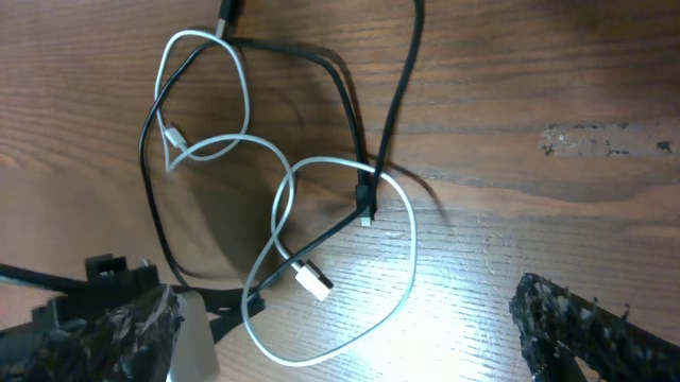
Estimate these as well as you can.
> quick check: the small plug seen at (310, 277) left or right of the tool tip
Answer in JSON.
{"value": "left"}
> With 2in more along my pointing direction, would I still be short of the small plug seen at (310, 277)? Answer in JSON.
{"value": true}
